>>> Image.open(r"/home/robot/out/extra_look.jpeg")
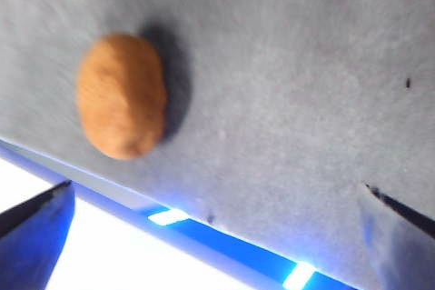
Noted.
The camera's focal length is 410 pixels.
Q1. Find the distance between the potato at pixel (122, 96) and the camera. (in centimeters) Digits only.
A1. 28.1

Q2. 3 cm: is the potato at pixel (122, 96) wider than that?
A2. yes

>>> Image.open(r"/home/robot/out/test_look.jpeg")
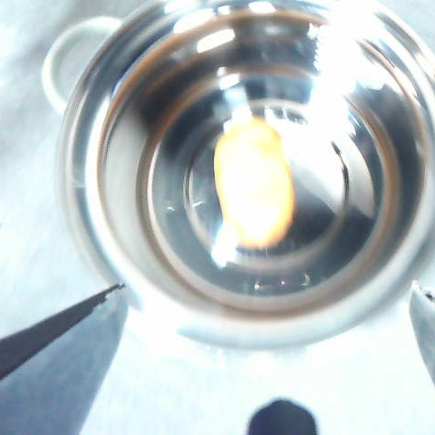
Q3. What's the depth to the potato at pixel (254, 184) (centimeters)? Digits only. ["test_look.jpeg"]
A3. 25.9

